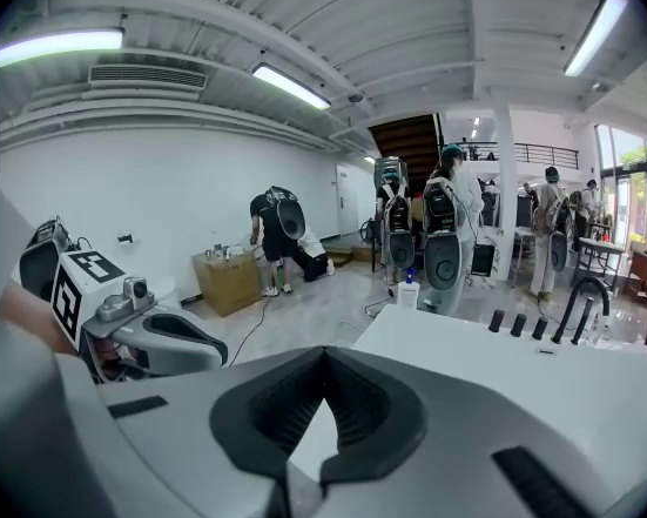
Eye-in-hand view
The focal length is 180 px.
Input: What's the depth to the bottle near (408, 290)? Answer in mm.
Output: Roughly 711 millimetres.
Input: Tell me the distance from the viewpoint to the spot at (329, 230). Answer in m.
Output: 4.762 metres, roughly.
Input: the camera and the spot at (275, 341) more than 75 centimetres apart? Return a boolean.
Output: true
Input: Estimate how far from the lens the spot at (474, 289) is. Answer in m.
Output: 1.922 metres.
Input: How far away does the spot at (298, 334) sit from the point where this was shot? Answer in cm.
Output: It's roughly 158.8 centimetres from the lens.
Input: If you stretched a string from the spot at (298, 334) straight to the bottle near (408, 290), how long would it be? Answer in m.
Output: Best guess: 1.204 metres.
